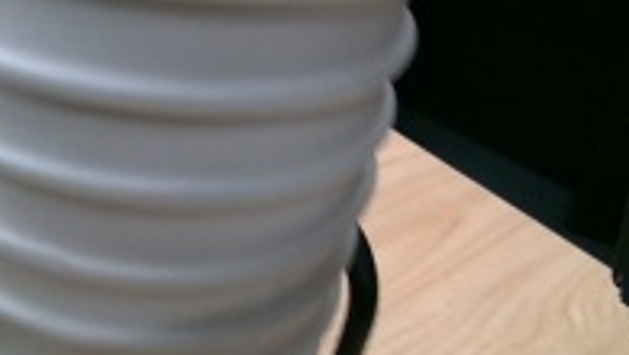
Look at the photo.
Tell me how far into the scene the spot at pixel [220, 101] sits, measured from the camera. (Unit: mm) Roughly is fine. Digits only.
86
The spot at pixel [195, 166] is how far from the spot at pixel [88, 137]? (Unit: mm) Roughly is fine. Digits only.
15
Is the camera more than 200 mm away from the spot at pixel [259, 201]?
no
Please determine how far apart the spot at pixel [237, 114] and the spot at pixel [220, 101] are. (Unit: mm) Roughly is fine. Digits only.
3
